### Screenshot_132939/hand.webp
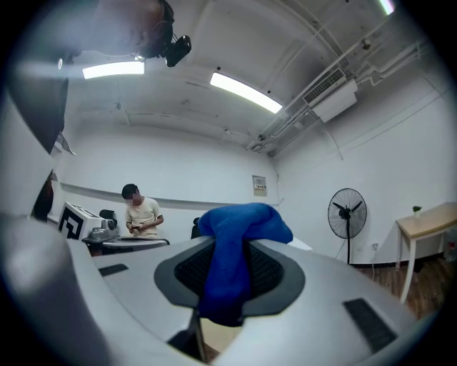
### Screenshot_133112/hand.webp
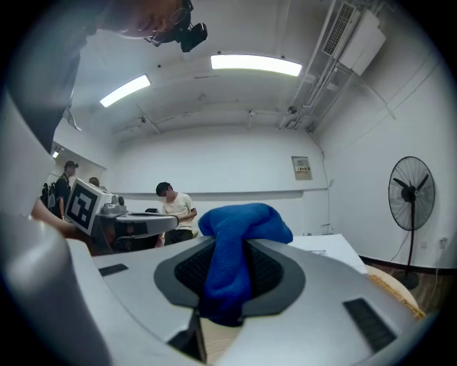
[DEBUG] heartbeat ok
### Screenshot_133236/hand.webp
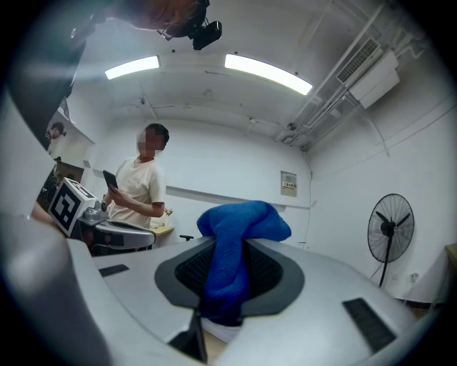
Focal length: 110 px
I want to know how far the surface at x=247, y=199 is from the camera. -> Close to 204 cm.
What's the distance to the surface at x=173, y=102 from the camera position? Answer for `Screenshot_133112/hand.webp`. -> I'd say 185 cm.
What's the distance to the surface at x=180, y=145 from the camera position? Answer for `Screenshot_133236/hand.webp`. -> It's roughly 211 cm from the lens.
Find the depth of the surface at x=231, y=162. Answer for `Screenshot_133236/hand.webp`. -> Depth: 217 cm.
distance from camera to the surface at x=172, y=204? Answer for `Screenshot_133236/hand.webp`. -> The depth is 189 cm.
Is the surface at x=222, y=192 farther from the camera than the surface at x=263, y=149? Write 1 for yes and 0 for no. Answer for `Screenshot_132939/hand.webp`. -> 0
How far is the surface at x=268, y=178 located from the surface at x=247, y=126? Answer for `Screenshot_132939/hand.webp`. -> They're about 153 cm apart.
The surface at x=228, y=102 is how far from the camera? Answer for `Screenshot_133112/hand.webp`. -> I'd say 199 cm.
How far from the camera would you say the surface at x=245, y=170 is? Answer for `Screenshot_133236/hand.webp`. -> Somewhere near 217 cm.
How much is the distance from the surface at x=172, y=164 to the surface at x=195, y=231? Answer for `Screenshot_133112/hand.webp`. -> Roughly 149 cm.
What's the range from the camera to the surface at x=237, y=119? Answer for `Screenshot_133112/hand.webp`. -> Around 228 cm.
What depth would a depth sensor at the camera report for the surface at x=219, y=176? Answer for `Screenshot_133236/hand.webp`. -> Roughly 207 cm.
